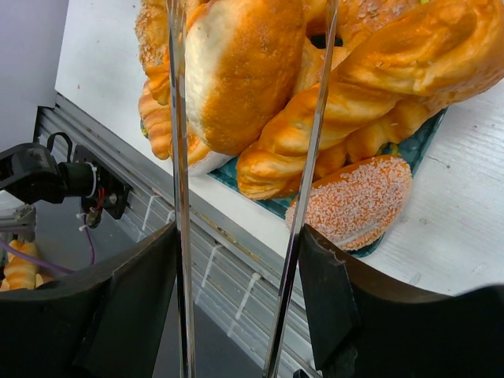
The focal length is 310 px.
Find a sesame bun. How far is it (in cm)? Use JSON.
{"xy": [356, 201], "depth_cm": 23.0}
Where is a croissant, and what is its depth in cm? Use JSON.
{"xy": [436, 57], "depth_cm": 15.3}
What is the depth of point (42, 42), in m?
0.669
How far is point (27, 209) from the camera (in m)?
0.784
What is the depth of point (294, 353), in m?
0.341
